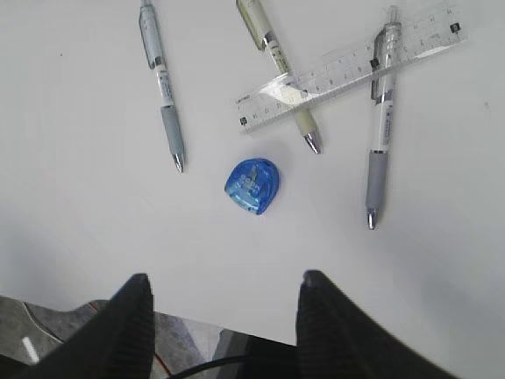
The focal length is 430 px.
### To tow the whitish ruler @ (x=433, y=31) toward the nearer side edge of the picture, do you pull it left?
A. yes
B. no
B.

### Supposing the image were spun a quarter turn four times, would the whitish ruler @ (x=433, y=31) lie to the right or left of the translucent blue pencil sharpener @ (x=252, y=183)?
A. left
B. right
B.

